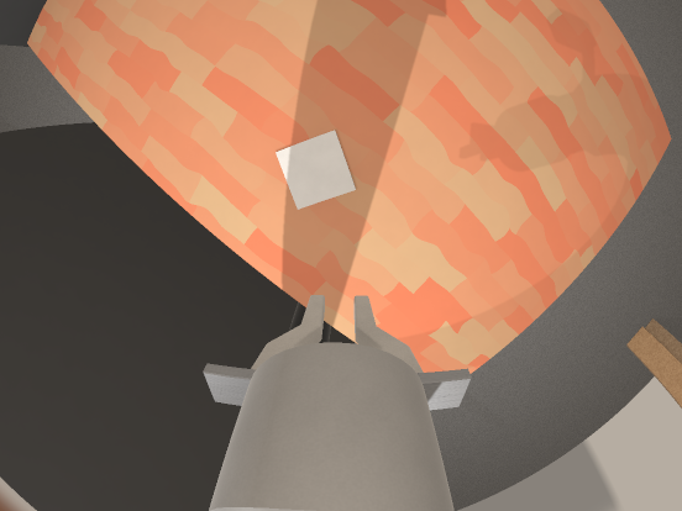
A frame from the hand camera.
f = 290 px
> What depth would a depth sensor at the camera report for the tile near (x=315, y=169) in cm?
41.2 cm.
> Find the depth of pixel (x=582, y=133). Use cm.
35.7 cm.
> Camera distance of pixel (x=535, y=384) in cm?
174.9 cm.
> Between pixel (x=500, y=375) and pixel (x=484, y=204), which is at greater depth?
Pixel (x=500, y=375).
